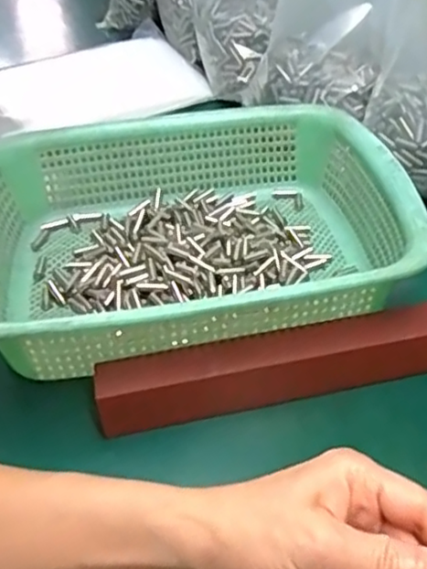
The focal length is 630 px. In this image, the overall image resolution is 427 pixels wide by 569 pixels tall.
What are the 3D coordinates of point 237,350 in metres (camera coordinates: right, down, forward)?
(0.014, 0.039, 0.380)

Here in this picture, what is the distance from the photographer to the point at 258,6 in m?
0.66

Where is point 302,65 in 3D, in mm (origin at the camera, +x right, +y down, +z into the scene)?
(81, -202, 563)

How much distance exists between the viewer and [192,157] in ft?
1.72

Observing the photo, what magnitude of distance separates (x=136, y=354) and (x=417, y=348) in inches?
6.77

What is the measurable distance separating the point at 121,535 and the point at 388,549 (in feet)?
0.36

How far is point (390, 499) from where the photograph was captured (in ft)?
0.89

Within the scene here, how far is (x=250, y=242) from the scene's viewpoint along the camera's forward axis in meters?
0.46

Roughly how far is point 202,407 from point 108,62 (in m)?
0.52

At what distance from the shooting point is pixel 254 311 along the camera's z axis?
37.8cm

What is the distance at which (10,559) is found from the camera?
28.5 cm

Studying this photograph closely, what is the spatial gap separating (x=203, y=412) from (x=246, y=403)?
2.6cm

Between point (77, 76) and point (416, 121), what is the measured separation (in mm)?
437

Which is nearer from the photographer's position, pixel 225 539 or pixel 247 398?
pixel 225 539

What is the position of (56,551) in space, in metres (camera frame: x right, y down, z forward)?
(-0.065, 0.111, 0.283)

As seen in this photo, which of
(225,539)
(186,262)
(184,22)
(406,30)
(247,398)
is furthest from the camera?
(184,22)

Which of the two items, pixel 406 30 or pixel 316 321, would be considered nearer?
pixel 316 321

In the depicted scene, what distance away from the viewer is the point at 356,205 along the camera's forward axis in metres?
0.48

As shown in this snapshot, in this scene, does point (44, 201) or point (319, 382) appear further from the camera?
point (44, 201)

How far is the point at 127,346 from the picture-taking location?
38.1 cm

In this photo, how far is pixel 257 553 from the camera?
0.840 feet

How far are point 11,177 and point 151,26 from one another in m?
0.41

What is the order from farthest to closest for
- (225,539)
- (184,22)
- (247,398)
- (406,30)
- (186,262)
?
(184,22), (406,30), (186,262), (247,398), (225,539)
